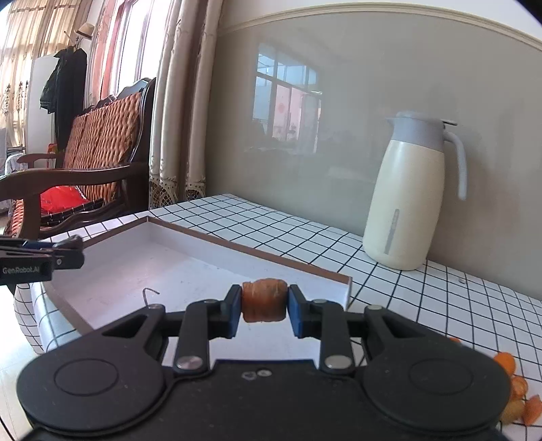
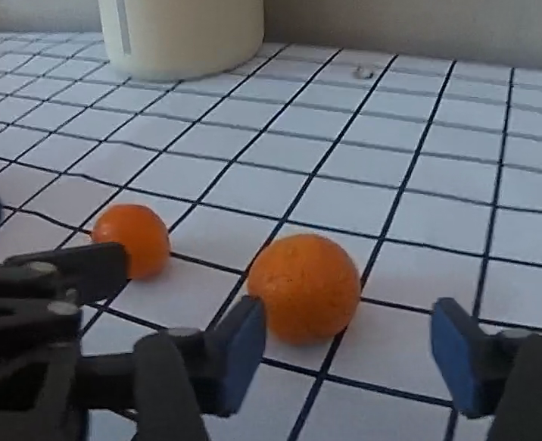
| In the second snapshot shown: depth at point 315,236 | 20 centimeters |
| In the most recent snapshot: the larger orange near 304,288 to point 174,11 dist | 27 centimeters |
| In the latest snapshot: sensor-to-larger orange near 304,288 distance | 19 centimeters |
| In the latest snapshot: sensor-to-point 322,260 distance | 19 centimeters |
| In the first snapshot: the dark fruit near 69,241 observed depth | 20 centimeters |
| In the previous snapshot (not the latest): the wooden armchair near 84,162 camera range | 114 centimeters |
